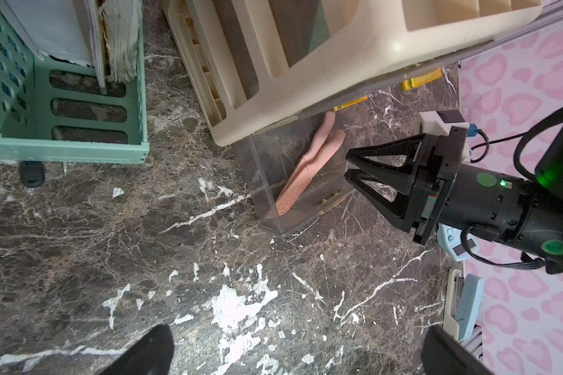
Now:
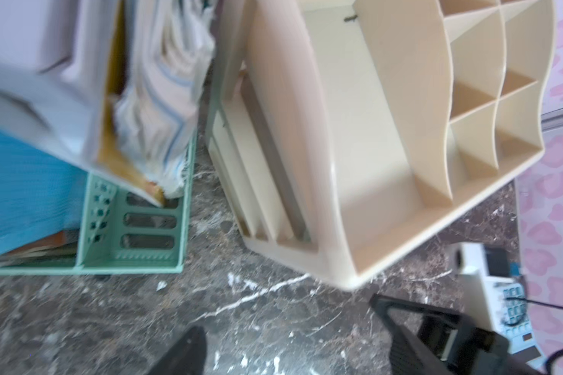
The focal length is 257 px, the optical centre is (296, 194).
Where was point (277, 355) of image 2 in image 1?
[260, 262]
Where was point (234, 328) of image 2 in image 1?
[212, 237]
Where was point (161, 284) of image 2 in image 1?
[118, 191]
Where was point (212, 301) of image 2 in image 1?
[183, 209]
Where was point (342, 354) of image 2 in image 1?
[321, 257]
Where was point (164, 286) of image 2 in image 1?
[122, 192]
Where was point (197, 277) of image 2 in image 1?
[163, 182]
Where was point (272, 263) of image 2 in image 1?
[247, 168]
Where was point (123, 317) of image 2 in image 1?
[72, 230]
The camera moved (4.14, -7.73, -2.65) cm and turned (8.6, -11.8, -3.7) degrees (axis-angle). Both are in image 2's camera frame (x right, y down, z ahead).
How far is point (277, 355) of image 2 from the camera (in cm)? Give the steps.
Match in image 1: (260, 262)
Lens distortion: small, but non-square pixels can throw off triangulation
Estimated depth ≈ 36.8 cm
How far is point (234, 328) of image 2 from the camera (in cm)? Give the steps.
Match in image 1: (212, 237)
Lens distortion: small, but non-square pixels can throw off triangulation
Estimated depth ≈ 34.9 cm
